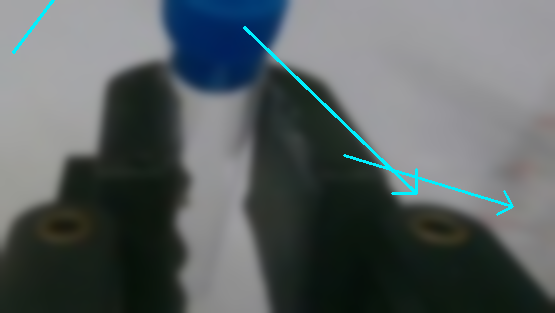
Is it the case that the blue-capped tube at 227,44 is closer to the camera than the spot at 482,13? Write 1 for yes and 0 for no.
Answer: 1
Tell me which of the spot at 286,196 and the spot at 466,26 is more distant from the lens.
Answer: the spot at 466,26
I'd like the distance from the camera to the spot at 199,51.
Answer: 71 millimetres
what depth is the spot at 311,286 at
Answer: 82 millimetres
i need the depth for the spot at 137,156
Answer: 76 millimetres
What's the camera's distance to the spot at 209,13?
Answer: 65 millimetres
